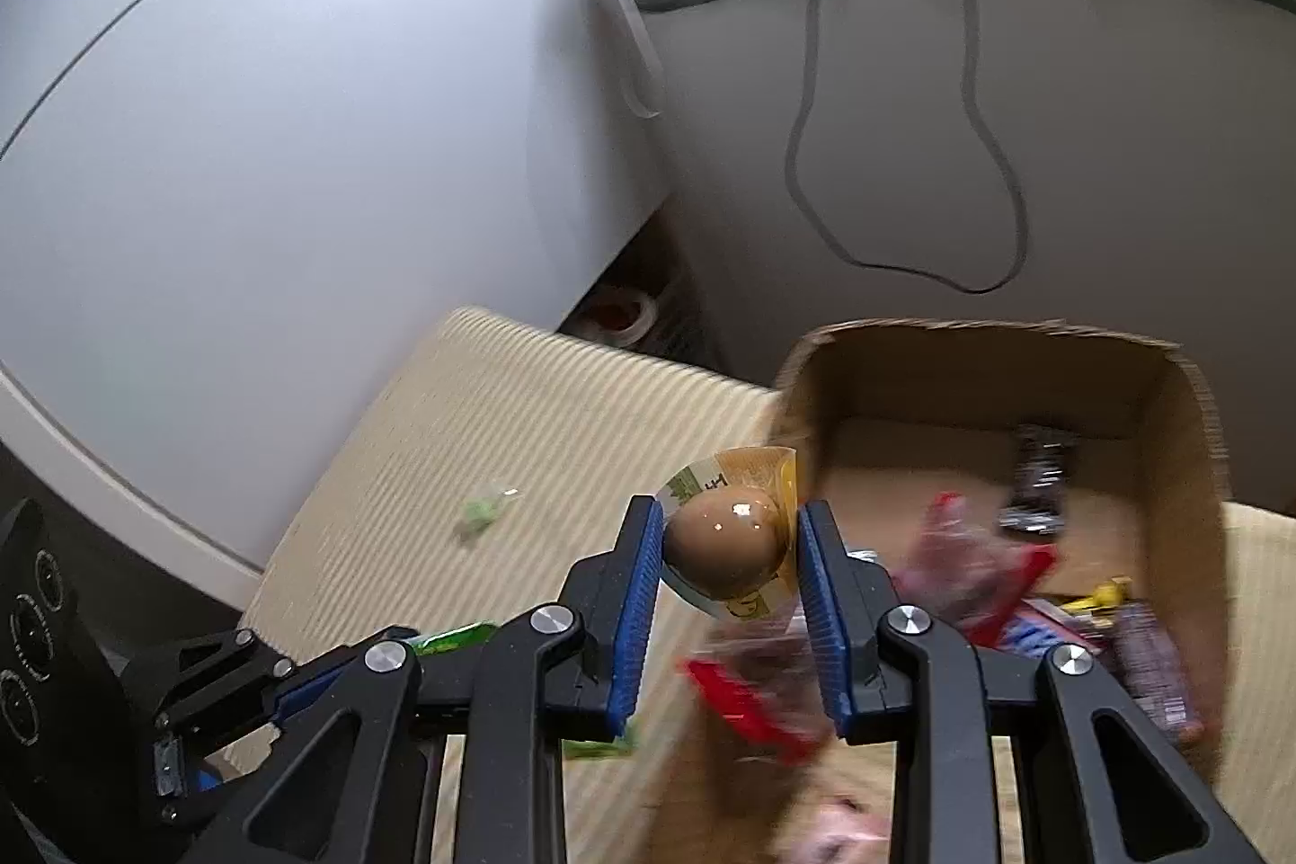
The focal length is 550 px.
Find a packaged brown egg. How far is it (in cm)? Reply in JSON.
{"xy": [731, 506], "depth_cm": 11.9}
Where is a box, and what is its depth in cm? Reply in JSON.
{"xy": [896, 413], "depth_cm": 25.6}
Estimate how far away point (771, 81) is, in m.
0.464
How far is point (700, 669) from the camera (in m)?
0.159
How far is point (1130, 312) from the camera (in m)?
0.447
